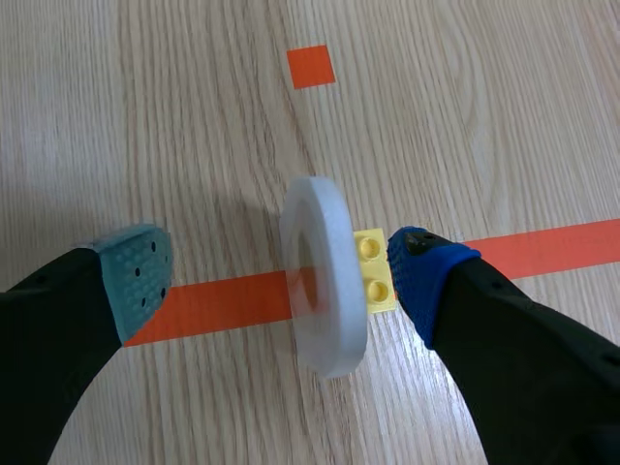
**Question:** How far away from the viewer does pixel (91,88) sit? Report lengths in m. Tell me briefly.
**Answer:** Maybe 0.163 m.

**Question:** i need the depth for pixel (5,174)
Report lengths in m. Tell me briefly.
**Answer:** Roughly 0.152 m.

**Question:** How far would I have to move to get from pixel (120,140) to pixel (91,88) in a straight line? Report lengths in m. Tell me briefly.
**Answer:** approx 0.028 m

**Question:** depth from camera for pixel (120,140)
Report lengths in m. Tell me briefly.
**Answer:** That's 0.160 m.

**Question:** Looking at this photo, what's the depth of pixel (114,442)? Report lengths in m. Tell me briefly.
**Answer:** Close to 0.139 m.

